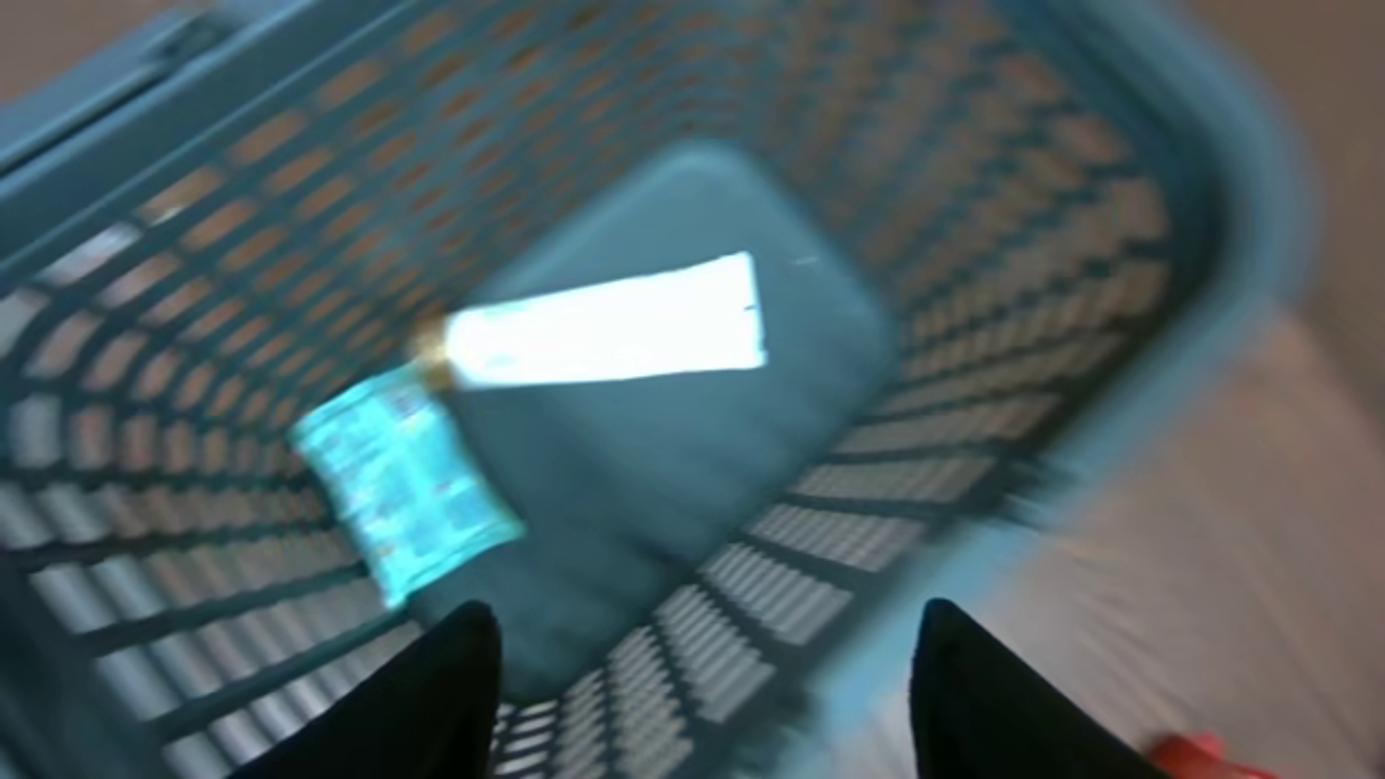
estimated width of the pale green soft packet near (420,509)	81mm
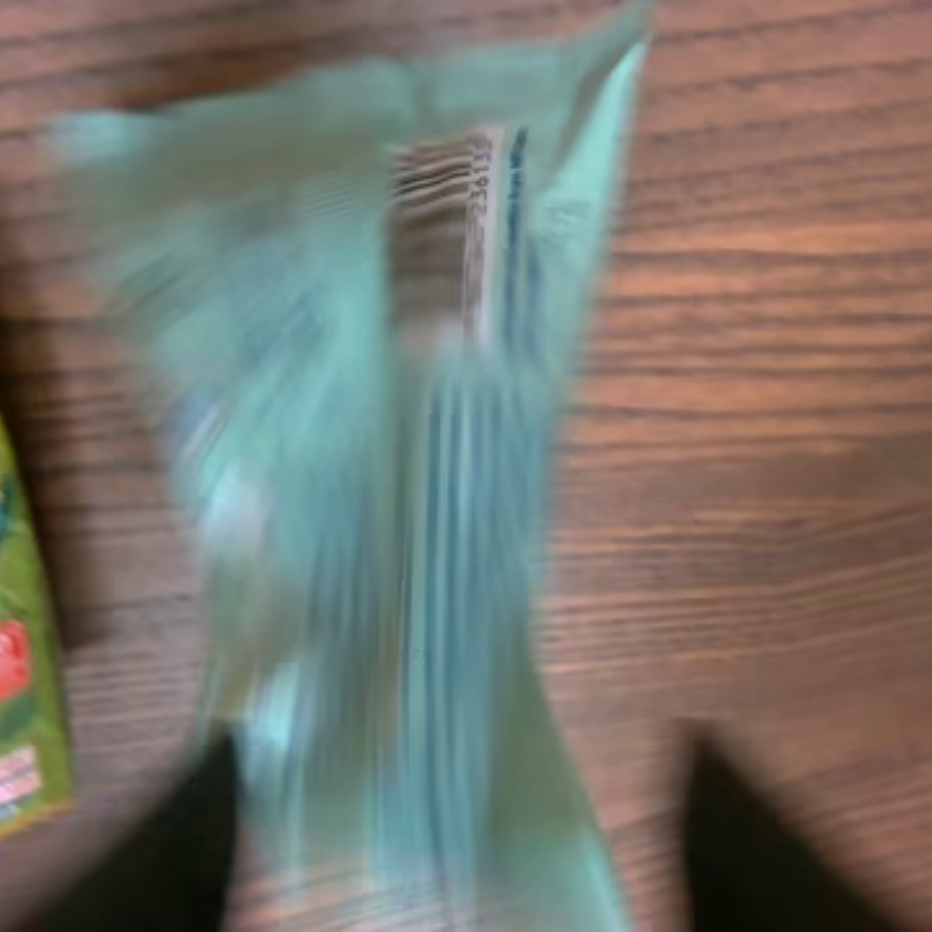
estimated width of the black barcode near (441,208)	20mm
